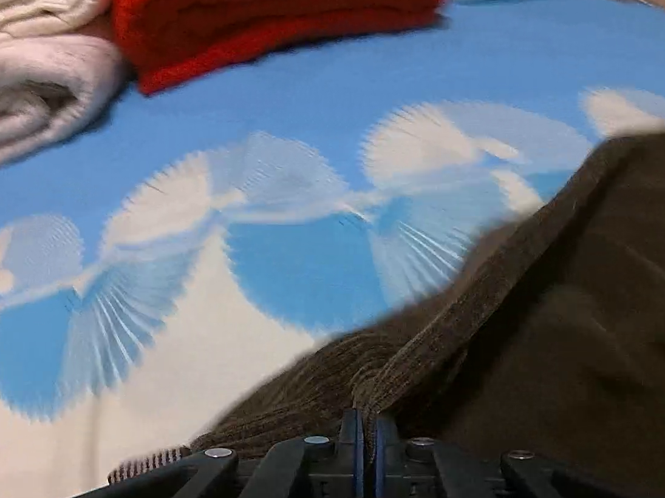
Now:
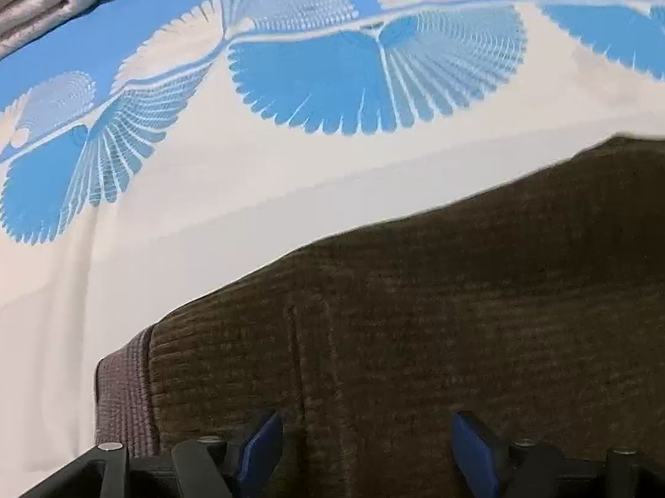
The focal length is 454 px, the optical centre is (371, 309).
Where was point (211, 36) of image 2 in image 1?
[199, 203]
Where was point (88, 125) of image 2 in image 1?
[79, 291]
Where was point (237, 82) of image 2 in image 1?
[232, 268]
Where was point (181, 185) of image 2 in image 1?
[187, 386]
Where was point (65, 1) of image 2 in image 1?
[48, 126]
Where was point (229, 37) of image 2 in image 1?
[219, 209]
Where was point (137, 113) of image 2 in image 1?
[130, 289]
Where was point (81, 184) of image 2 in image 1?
[77, 362]
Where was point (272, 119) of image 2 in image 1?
[273, 320]
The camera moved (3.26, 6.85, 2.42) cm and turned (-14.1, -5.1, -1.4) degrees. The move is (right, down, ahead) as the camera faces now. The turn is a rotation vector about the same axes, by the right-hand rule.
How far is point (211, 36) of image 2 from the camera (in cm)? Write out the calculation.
Match in image 1: (199, 203)
Lens distortion: too large to triangulate
Estimated depth ~ 40.2 cm
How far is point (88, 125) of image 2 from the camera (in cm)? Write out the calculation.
Match in image 1: (79, 291)
Lens distortion: too large to triangulate
Estimated depth ~ 37.4 cm
